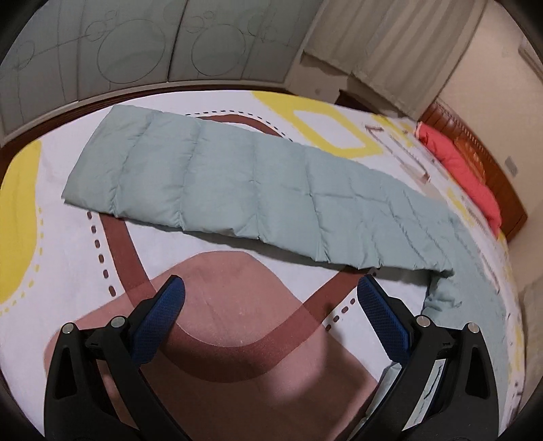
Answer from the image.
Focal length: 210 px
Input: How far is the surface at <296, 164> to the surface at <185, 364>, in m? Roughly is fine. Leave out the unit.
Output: 0.19
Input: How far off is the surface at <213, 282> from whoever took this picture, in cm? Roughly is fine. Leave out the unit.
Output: 12
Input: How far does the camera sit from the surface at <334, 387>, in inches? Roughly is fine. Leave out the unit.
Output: 4
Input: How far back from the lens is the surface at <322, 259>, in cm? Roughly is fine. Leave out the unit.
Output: 15
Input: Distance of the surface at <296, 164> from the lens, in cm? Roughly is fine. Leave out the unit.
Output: 20
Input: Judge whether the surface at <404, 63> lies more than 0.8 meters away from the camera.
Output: yes
